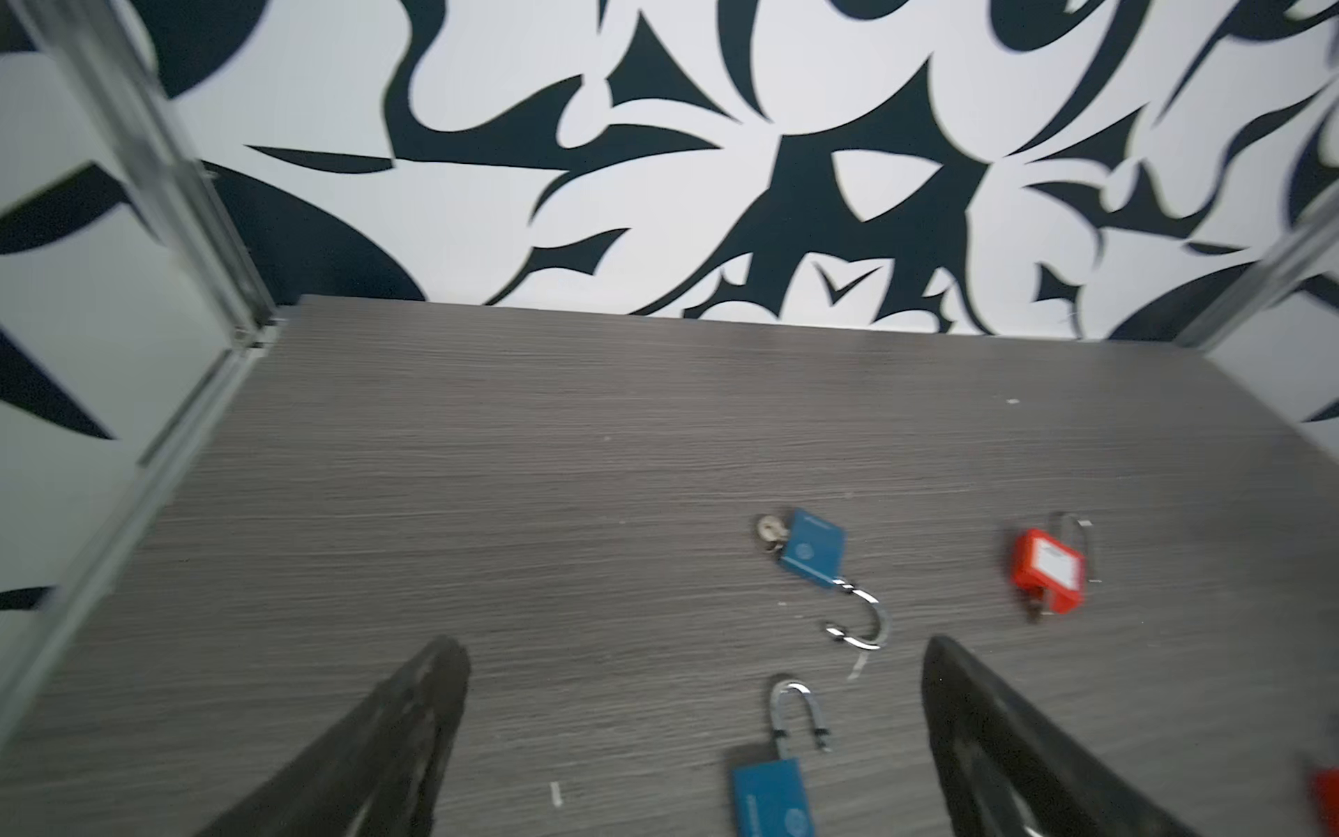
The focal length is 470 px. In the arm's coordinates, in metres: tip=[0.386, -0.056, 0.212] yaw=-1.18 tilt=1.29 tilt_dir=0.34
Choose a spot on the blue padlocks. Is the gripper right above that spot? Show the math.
Blue padlocks: at (814, 552)
Where the gripper would land: (613, 825)
Gap right in the picture ≈ 0.125 m
Gap up in the picture ≈ 0.137 m
Picture right, in the arm's axes = (cos(yaw), sin(yaw)) = (cos(-1.18), sin(-1.18)) = (0.381, -0.925)
Picture up, in the arm's axes = (-sin(yaw), cos(yaw)) = (0.925, 0.381)
Move = gap right · picture right + gap up · picture up = 0.125 · (0.381, -0.925) + 0.137 · (0.925, 0.381) = (0.174, -0.063) m
Goal = tip + move = (0.386, -0.056) + (0.174, -0.063) = (0.560, -0.119) m
Distance to move = √(0.174² + (-0.063)²) = 0.185 m
Lined up (within 0.02 m)? 0.185 ≥ 0.02, so no
